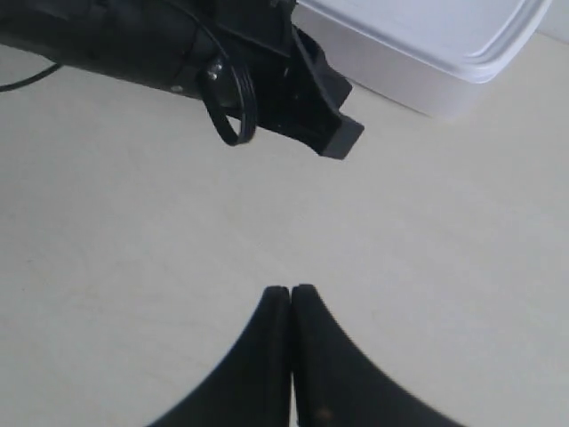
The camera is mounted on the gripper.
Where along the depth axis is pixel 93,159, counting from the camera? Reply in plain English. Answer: Pixel 93,159 sits about 34 centimetres away.
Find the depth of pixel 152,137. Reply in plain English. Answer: I'd say 34 centimetres.
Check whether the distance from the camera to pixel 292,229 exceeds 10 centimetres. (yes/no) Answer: yes
